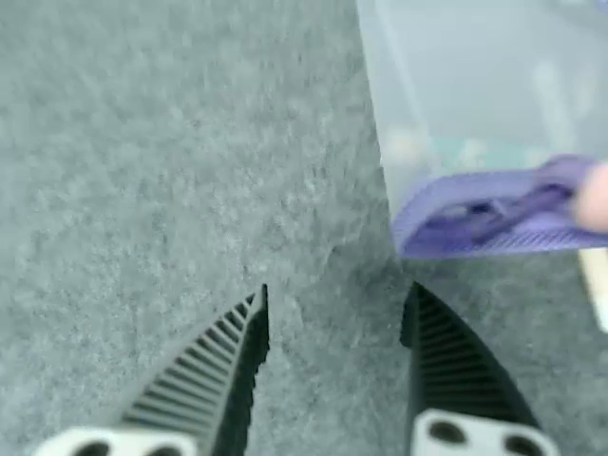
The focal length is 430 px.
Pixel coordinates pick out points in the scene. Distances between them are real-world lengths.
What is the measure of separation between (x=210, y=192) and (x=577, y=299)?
197 mm

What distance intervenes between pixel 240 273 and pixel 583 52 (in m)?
0.230

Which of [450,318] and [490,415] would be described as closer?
[490,415]

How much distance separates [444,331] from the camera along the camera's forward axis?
10.4 cm

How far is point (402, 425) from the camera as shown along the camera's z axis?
0.648 ft

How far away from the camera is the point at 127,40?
0.946 ft

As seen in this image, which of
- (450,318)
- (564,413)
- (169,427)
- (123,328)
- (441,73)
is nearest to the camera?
(169,427)

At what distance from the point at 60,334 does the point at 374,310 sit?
6.65 inches

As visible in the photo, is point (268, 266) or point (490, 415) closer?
point (490, 415)

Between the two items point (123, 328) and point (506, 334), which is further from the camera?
point (123, 328)

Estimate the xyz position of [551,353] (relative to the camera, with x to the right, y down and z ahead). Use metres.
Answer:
(0.115, 0.058, 0.199)

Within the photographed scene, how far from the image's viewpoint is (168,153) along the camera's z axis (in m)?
0.259

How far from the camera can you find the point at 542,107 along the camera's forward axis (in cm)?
23.7

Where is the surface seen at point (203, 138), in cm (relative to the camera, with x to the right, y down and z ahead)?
(-6.0, -5.4, 25.9)

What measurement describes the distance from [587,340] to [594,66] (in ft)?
0.499

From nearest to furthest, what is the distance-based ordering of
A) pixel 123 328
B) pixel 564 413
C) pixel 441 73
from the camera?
pixel 564 413, pixel 123 328, pixel 441 73

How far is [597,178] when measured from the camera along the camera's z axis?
0.268ft

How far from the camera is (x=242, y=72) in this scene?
270mm

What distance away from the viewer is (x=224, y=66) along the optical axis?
27.3 centimetres

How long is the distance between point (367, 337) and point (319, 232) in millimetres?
60

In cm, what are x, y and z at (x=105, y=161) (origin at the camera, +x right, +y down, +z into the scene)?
(-12.0, -4.0, 26.2)

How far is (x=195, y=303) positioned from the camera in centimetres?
22.8
